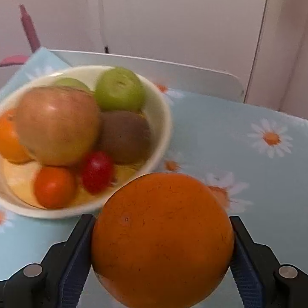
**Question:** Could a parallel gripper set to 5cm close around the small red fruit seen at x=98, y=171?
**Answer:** yes

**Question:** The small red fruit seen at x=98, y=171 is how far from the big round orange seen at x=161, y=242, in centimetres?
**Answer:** 13.1cm

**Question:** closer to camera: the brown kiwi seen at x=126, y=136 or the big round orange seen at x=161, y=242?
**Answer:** the big round orange

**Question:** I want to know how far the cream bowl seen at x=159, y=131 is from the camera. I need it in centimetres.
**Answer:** 23.5cm

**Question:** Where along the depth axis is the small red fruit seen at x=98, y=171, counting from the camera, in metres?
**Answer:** 0.204m

